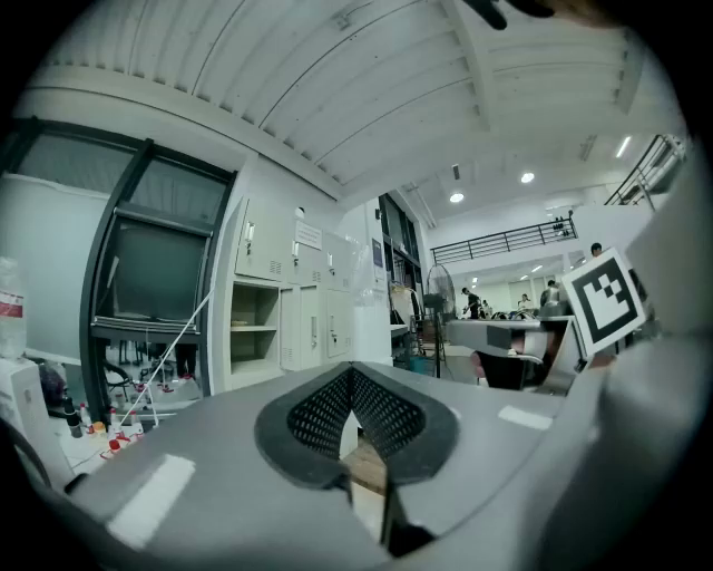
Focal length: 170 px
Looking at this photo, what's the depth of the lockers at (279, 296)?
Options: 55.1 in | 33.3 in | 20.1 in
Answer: 33.3 in
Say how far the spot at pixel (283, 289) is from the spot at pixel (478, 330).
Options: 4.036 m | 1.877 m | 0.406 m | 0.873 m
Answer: 0.873 m
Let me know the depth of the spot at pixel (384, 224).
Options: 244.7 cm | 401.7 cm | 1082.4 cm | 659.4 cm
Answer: 401.7 cm
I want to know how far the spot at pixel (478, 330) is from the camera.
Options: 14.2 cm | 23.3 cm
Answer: 14.2 cm
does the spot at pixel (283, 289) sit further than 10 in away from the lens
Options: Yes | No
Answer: Yes
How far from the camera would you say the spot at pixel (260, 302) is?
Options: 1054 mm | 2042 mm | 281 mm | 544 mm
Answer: 1054 mm
